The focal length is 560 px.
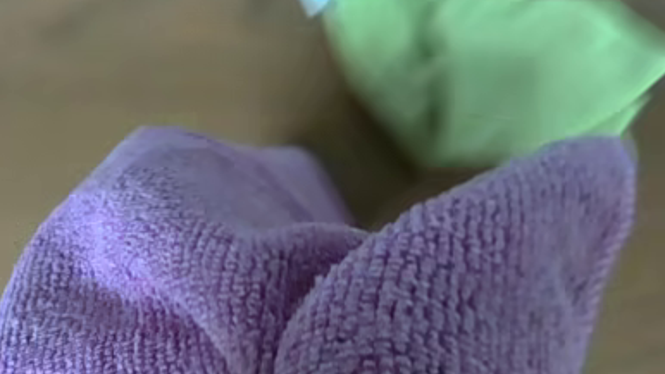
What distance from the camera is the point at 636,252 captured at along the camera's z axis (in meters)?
0.340

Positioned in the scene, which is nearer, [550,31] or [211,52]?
[550,31]

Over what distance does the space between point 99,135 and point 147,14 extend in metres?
0.088

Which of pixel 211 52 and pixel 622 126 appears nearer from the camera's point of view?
pixel 622 126

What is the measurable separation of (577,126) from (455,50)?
77 mm

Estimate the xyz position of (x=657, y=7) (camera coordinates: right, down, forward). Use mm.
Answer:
(203, -113, 371)

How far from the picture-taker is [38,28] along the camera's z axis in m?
0.364

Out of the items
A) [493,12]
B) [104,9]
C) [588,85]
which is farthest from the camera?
[104,9]

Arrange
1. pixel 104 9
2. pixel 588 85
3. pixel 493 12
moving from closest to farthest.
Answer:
pixel 588 85 → pixel 493 12 → pixel 104 9

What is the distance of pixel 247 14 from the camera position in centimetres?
36.7

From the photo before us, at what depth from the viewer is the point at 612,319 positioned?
33.2 cm

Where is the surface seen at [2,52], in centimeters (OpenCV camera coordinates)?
(-22.3, -9.1, 36.0)

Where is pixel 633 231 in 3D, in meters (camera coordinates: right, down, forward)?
(0.175, 0.026, 0.342)

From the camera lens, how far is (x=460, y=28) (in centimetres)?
33.3

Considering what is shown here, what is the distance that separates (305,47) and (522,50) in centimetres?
13.1

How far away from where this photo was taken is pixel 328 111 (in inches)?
13.96

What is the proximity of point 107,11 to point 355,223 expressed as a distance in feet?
0.716

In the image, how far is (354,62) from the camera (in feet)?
1.179

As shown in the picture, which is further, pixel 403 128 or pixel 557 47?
pixel 403 128

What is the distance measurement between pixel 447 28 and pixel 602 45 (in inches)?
3.25

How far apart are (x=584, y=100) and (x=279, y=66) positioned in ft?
0.584

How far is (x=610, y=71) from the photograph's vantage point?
31.2cm

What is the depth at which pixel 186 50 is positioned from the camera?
1.186 ft
